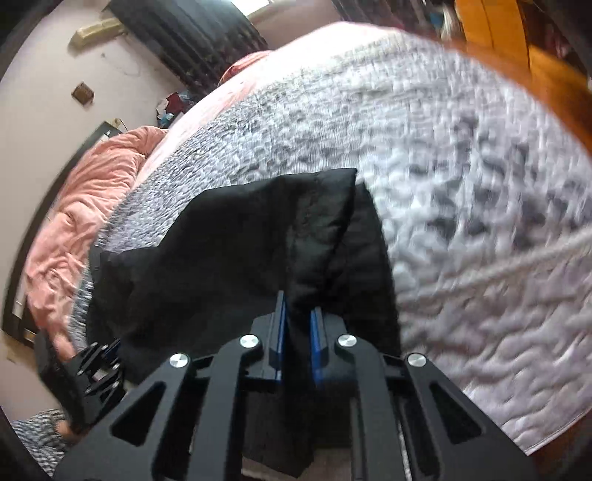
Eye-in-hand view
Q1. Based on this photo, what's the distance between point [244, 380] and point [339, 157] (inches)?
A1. approximately 9.2 inches

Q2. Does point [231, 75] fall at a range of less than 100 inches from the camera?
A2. yes

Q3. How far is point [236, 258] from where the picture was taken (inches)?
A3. approximately 7.0 inches

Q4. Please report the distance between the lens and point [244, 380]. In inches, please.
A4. approximately 2.4 inches

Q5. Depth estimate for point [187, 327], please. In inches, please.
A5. approximately 7.1 inches

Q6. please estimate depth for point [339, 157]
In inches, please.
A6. approximately 9.4 inches

